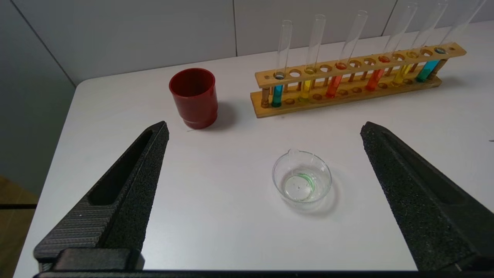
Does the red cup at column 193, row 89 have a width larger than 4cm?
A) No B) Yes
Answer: B
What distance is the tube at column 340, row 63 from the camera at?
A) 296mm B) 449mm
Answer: B
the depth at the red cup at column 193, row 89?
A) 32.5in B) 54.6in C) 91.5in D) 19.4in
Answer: D
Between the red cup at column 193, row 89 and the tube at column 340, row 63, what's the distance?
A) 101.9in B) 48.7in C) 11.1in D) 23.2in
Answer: C
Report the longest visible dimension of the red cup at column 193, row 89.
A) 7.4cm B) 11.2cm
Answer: B
